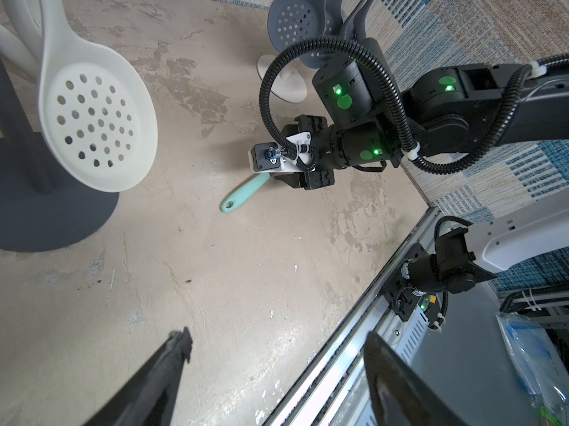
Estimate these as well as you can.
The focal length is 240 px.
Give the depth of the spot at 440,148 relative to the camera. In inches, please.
10.1in
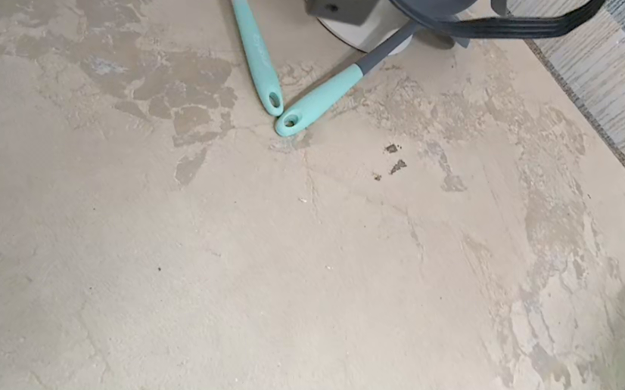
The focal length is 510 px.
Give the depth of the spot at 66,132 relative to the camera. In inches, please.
14.0in
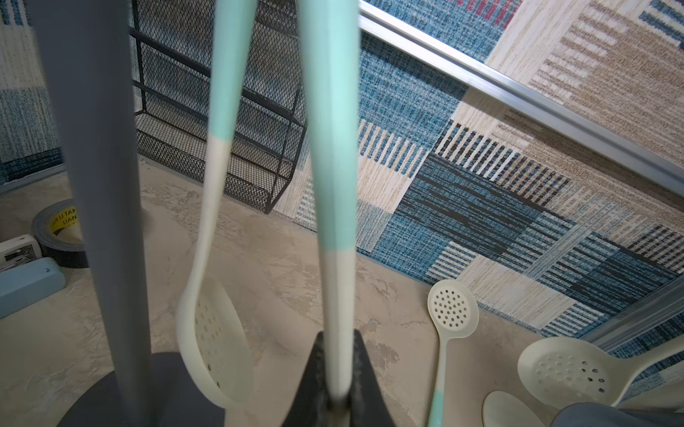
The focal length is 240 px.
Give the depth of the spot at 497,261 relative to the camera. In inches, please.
21.9in
